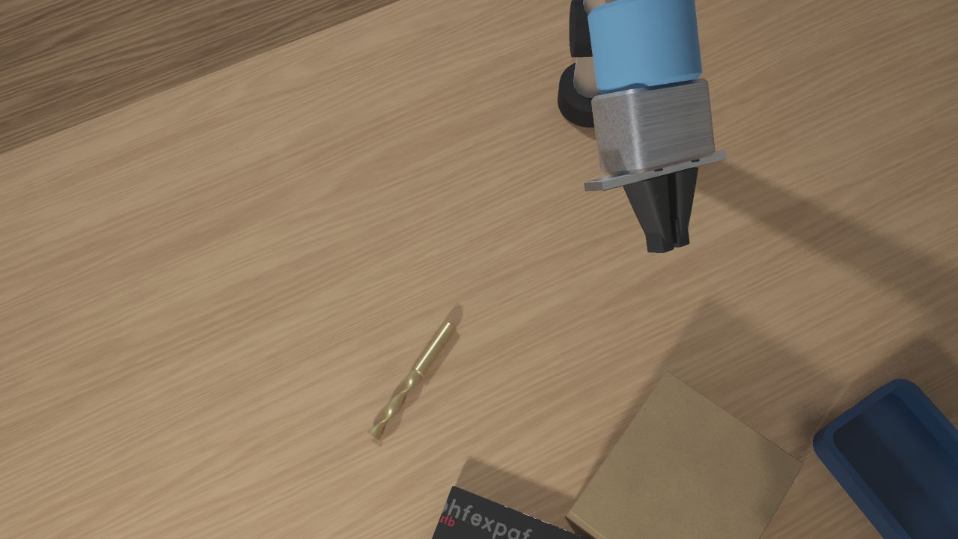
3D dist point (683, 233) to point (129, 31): 1664 millimetres
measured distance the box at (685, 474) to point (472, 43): 516 millimetres
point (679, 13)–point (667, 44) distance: 19 millimetres
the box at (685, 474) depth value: 600 millimetres
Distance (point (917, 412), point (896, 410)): 17 millimetres
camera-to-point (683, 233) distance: 467 millimetres
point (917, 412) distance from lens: 653 millimetres
